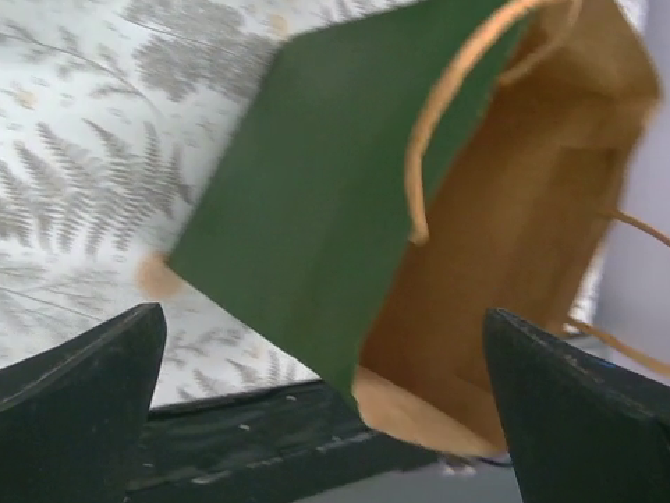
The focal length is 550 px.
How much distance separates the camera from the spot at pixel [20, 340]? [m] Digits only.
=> 0.389
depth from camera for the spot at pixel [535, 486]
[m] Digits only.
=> 0.110
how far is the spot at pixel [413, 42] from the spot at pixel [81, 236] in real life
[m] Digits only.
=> 0.273
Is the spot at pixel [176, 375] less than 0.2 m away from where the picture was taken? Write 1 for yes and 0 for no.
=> 0
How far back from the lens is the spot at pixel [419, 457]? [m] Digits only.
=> 0.655
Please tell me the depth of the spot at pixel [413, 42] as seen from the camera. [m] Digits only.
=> 0.285
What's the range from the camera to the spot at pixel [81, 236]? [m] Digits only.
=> 0.399
